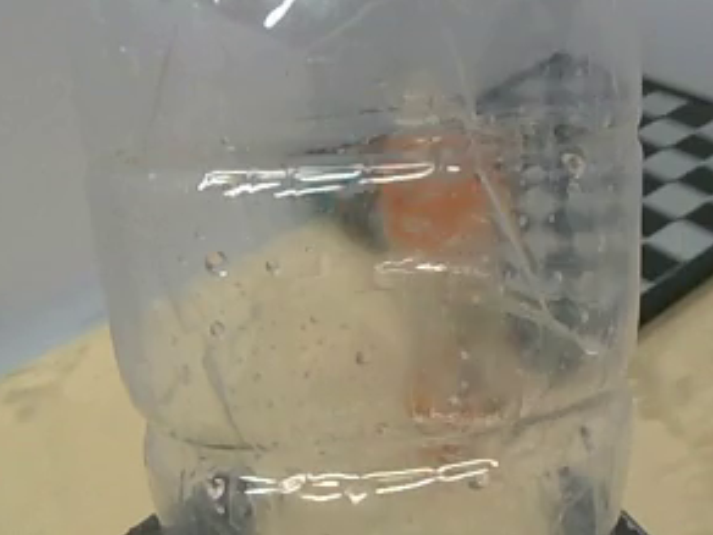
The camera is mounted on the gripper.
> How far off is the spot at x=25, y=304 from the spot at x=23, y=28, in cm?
19.3 cm
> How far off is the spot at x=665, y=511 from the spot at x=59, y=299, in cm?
45.8 cm
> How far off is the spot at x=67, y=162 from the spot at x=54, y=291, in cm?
9.8 cm
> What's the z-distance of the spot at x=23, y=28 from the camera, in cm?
63.5 cm
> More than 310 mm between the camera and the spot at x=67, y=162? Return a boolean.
true
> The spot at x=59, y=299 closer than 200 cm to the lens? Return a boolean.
true
